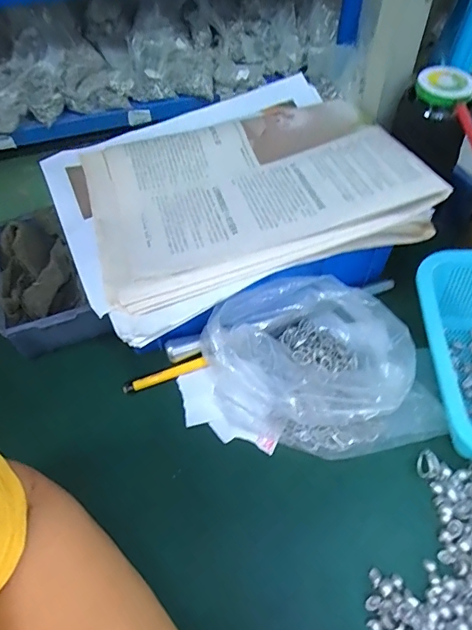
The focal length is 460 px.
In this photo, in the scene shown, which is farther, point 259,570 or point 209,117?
point 209,117

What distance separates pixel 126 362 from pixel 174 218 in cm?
14.0

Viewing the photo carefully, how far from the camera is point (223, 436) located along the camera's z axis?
15.69 inches

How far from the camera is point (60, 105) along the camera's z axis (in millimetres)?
1866

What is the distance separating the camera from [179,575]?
1.130 ft

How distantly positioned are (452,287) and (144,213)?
0.952 ft

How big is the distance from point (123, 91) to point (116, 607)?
1857 mm

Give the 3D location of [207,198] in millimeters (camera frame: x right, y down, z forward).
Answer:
(-26, -105, 417)

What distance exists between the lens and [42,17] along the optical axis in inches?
55.75

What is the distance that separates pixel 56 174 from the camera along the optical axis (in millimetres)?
443

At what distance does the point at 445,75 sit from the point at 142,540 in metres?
0.461

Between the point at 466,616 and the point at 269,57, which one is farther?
the point at 269,57

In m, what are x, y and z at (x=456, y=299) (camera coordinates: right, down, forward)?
(0.209, -0.014, 0.439)

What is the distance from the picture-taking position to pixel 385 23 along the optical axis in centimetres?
40.9

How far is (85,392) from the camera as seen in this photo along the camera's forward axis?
0.417m

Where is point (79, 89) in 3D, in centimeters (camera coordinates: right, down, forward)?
(-60.2, -87.1, 178.7)

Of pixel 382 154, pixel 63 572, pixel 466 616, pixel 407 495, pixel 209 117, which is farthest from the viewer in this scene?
pixel 209 117

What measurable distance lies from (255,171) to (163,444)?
25.7cm

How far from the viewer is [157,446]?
39.0 centimetres

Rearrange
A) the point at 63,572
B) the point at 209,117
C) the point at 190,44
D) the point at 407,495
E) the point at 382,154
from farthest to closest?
the point at 190,44 > the point at 209,117 > the point at 382,154 > the point at 407,495 > the point at 63,572

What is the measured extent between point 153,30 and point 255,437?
1679 millimetres

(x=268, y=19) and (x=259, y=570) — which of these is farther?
(x=268, y=19)

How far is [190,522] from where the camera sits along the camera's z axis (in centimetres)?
36.6
